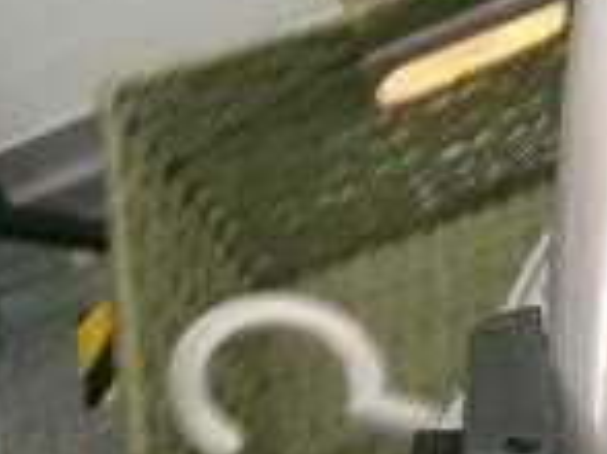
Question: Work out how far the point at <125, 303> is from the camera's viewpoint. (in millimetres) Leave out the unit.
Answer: 268

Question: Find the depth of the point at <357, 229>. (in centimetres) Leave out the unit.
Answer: 39.6

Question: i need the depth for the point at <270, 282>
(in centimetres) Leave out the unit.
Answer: 40.8

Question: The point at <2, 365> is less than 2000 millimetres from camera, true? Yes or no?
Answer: Yes

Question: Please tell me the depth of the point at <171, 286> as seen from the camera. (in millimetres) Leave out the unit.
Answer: 311

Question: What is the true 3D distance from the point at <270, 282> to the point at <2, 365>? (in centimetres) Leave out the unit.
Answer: 107.3

